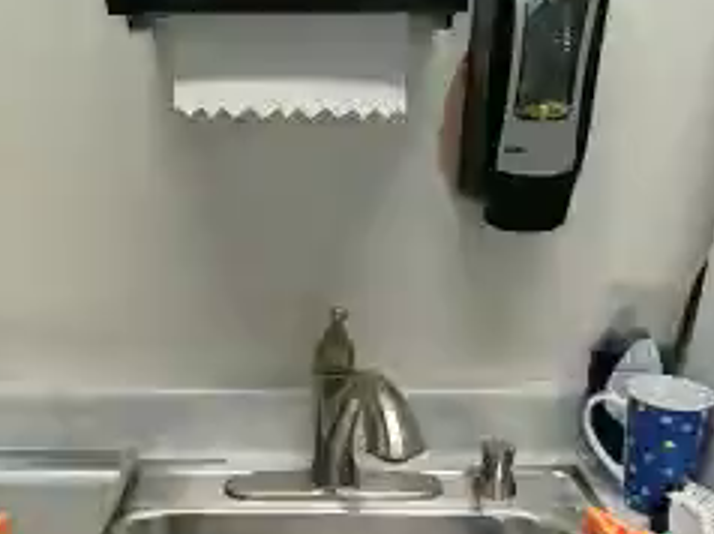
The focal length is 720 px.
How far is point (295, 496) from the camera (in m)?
0.85
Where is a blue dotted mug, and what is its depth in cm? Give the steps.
Location: (667, 412)
Endpoints: (625, 379), (691, 479)
Size in pixels = sqrt((691 - 625)^2 + (479 - 379)^2) = 120 px
Physical size: about 12.7 cm
Depth = focal length * physical size / size in pixels = 720 * 12.7 / 120 = 76.2 cm
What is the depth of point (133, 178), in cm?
83.6
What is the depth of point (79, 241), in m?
0.87
